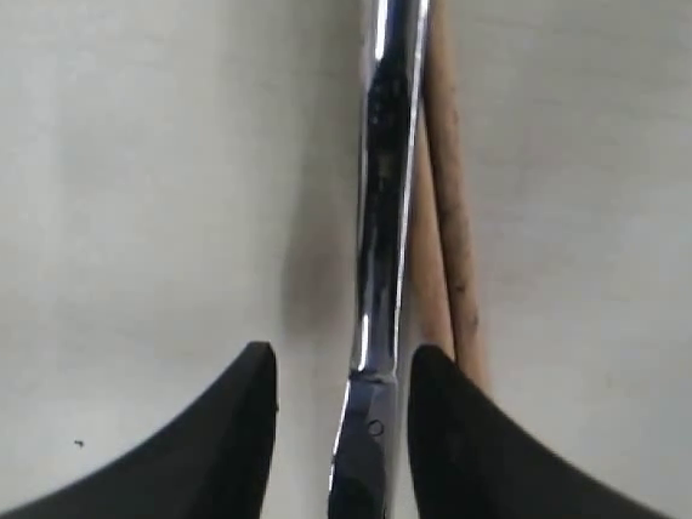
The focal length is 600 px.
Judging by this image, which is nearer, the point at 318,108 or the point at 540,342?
the point at 318,108

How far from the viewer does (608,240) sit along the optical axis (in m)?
0.133

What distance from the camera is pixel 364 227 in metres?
0.120

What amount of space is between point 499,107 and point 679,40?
34 mm

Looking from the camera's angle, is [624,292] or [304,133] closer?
[304,133]

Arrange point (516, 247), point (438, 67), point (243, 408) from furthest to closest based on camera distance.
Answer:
1. point (516, 247)
2. point (438, 67)
3. point (243, 408)

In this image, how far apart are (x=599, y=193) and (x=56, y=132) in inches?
4.29

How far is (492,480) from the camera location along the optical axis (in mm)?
72

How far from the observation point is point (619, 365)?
0.149m

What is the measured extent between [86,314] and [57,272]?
1.2 cm

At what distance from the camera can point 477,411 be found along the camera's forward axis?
91 millimetres

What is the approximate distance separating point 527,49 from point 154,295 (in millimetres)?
91

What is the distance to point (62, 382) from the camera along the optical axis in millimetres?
140

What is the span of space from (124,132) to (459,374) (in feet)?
0.250

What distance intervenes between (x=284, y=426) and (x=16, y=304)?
0.223 feet

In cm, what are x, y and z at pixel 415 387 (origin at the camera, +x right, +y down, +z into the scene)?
(1.3, 2.3, 11.1)

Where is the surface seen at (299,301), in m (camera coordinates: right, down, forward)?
(-0.010, 0.009, 0.134)

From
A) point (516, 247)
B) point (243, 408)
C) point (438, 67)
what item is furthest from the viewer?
point (516, 247)

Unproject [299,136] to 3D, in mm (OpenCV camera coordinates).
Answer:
(-9, -24, 116)

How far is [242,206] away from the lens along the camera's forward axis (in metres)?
0.122

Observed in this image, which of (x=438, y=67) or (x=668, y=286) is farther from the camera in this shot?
(x=668, y=286)

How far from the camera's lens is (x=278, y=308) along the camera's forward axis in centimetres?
13.4

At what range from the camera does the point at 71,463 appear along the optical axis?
0.497 ft
